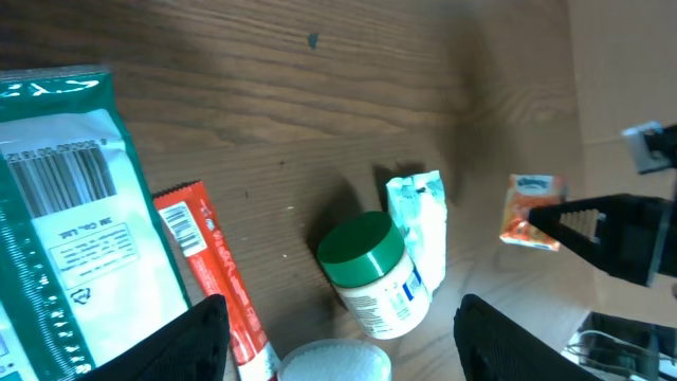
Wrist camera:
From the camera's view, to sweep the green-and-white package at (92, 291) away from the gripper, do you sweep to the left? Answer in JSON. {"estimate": "yes"}
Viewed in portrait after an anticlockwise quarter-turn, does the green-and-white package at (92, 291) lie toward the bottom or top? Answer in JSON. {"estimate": "bottom"}
